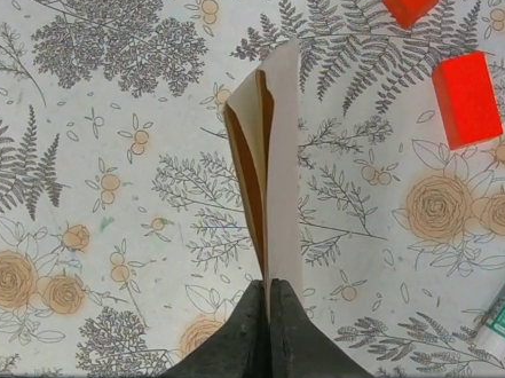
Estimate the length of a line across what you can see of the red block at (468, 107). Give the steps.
Physical span ≈ 5.0 cm
Edges: (456, 58), (477, 142)
Span in pixels = √((477 − 456)² + (142 − 58)²) = 87 px
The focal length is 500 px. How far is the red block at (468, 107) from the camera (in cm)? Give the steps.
Distance from the camera = focal length × physical span ÷ span in pixels = 500 × 5.0 ÷ 87 = 28.7 cm
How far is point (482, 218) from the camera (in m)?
0.307
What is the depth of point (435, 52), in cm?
30.8
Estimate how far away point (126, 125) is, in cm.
32.8
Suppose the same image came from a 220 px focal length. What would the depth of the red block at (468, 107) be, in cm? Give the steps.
Distance from the camera = focal length × physical span ÷ span in pixels = 220 × 5.0 ÷ 87 = 12.6 cm
